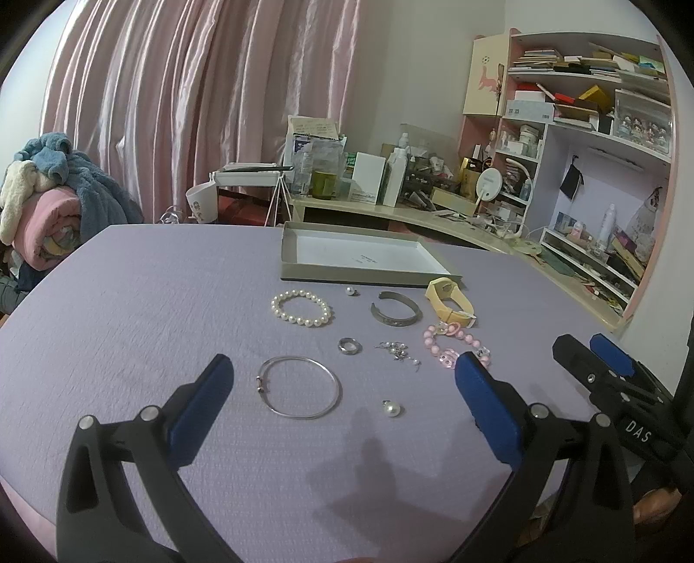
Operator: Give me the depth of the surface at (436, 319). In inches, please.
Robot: approx. 13.5 inches
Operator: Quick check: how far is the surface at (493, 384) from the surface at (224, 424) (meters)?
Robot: approx. 0.184 meters
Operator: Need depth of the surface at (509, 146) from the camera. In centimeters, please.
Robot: approx. 96.5 centimeters
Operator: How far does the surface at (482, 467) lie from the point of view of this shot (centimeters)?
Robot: approx. 15.9 centimeters
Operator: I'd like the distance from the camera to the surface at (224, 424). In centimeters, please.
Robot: approx. 16.7 centimeters
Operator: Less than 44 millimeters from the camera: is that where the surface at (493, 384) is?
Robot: nope
